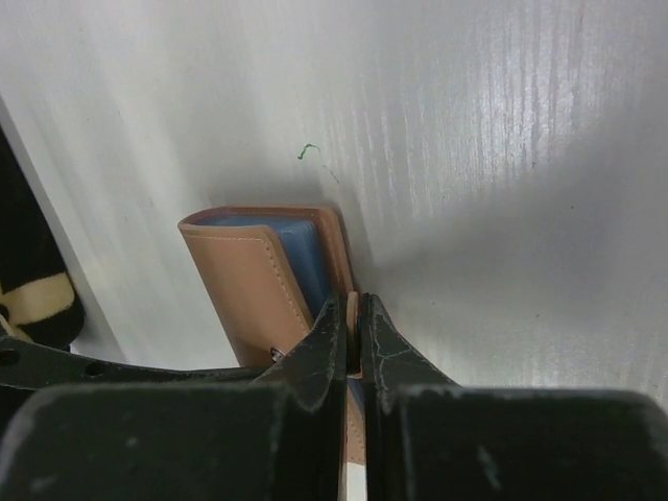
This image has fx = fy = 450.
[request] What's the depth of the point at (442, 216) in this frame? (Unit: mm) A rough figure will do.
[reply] Along the camera's viewing axis, the point at (442, 216) is 123 millimeters out.
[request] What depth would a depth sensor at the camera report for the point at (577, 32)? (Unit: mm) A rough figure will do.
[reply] The range from the camera to the point at (577, 32) is 84 millimeters.
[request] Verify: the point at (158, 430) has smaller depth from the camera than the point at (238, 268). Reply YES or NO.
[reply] YES.
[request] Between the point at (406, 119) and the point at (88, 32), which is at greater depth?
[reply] In terms of distance to the camera, between the point at (406, 119) and the point at (88, 32) the larger belongs to the point at (88, 32).
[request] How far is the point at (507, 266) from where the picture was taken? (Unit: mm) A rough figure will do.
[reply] The point at (507, 266) has a depth from the camera of 116 millimeters.
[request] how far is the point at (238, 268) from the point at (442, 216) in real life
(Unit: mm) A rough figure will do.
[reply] In the real scene, the point at (442, 216) and the point at (238, 268) are separated by 70 millimeters, point to point.
